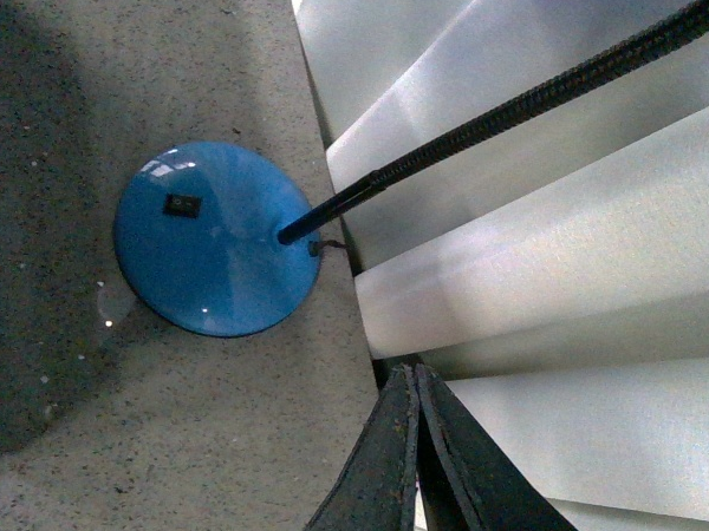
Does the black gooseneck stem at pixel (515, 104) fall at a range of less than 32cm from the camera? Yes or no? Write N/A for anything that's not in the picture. yes
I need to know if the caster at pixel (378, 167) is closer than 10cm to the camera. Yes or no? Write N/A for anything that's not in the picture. N/A
